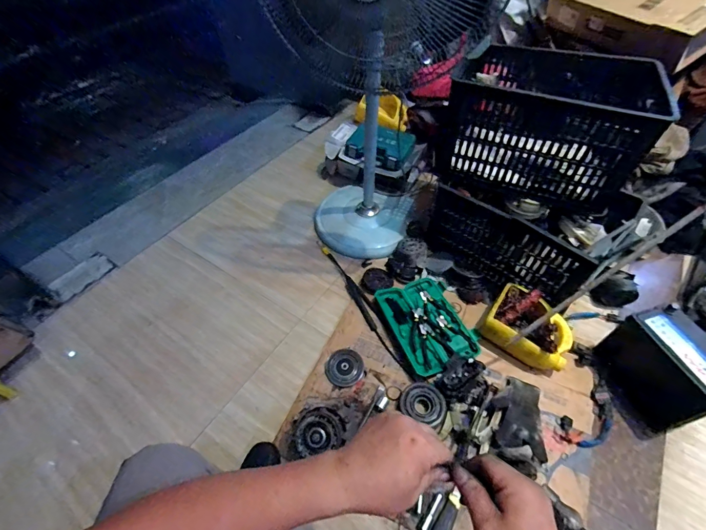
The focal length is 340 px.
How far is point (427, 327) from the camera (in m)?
0.986
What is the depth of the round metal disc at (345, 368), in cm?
93.7
